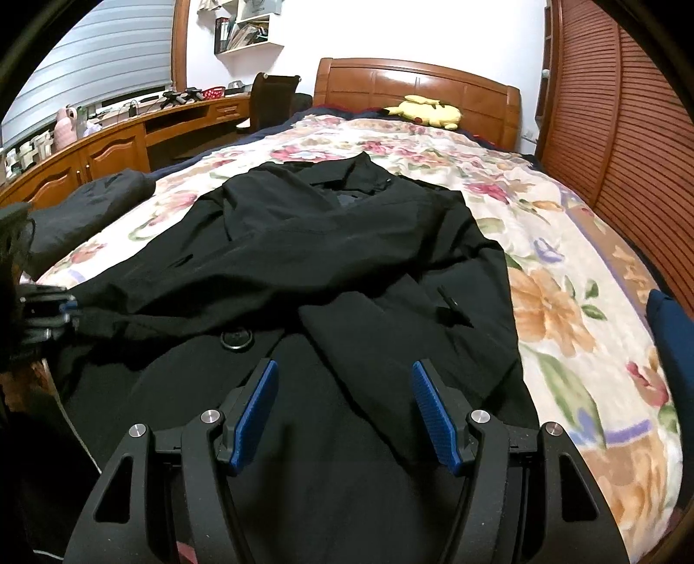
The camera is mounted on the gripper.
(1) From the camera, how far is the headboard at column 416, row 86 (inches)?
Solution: 50.7 in
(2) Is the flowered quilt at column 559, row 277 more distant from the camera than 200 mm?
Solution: Yes
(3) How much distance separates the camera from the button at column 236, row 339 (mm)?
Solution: 167 mm
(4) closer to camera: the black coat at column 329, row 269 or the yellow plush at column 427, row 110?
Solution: The black coat
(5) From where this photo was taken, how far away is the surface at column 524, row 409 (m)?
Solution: 0.136 m
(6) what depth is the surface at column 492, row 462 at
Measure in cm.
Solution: 5.4 cm
